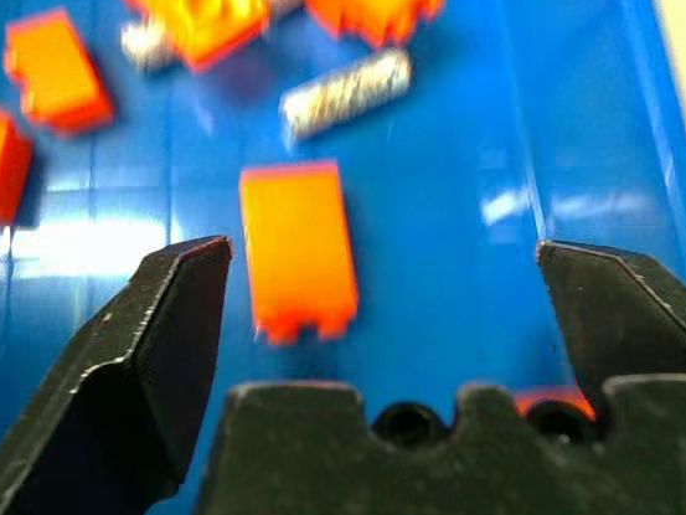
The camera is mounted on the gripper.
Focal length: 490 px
Compute the depth of the surface at (165, 63) in camera coordinates. Use inches. Format: JSON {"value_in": 6}
Tell me how far into the scene the surface at (454, 271) sits, measured from the camera. Use inches. Format: JSON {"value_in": 6}
what depth is the surface at (30, 355) at
Use inches. Format: JSON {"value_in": 6}
